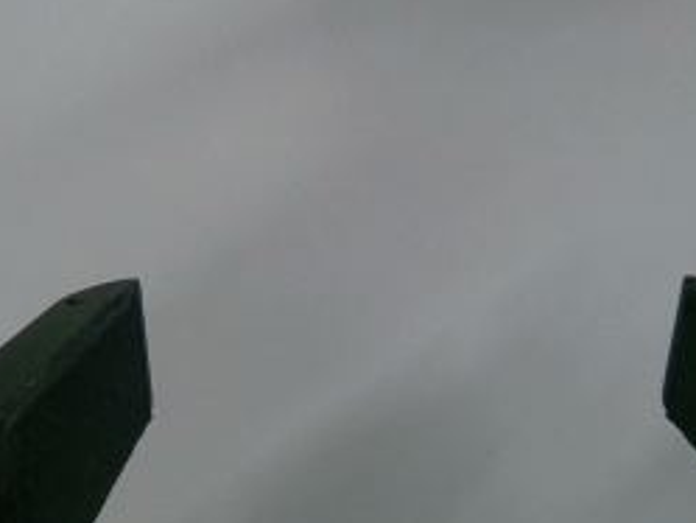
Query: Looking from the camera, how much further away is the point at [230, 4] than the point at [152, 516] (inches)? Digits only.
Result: 4.0
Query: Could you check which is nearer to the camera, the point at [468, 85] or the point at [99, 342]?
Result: point at [99, 342]
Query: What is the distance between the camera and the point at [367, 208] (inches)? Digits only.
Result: 6.9
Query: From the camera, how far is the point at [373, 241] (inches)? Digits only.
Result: 6.6
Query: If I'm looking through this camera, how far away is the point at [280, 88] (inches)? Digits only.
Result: 8.2
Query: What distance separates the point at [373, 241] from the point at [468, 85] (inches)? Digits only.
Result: 2.6
